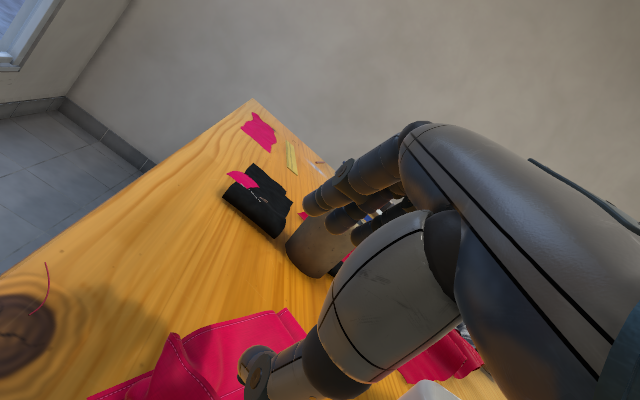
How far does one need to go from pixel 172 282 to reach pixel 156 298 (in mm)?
24

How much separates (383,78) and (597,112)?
1236 millimetres

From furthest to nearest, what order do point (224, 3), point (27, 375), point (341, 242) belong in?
point (224, 3) > point (341, 242) > point (27, 375)

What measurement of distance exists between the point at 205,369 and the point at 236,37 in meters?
1.83

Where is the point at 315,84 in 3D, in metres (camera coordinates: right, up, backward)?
(-0.023, 0.593, -1.861)

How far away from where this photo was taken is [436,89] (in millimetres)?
1914

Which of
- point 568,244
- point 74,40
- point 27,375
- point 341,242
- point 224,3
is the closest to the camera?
point 568,244

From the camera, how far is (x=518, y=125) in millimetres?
2013

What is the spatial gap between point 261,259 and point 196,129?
1.66 m

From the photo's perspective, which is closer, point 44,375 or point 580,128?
point 44,375

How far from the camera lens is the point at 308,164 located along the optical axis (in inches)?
43.70

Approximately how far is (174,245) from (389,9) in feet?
5.96

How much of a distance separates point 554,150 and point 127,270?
237.6cm

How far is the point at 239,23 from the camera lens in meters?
1.74

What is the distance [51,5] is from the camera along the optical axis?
4.162 ft

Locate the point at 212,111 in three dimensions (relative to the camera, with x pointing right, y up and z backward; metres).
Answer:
(-0.554, 0.456, -1.869)

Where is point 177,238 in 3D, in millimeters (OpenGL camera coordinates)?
(-124, -33, -315)

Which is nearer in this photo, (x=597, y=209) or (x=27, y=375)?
(x=597, y=209)

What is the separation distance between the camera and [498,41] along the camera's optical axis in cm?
185.6

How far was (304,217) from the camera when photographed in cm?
62.4

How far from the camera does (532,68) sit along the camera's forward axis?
1914mm

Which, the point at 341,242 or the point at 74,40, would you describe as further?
the point at 74,40

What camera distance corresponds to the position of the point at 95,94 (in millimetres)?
1801
